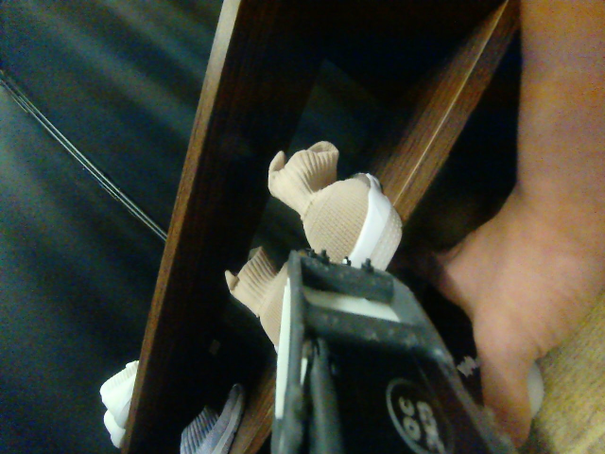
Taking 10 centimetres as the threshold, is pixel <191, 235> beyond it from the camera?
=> yes
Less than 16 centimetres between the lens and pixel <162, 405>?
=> no
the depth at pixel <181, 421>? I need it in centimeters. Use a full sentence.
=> Pixel <181, 421> sits 34.1 centimetres from the camera.
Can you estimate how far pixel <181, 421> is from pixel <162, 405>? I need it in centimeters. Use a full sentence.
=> The 3D distance between pixel <162, 405> and pixel <181, 421> comes to 3.8 centimetres.
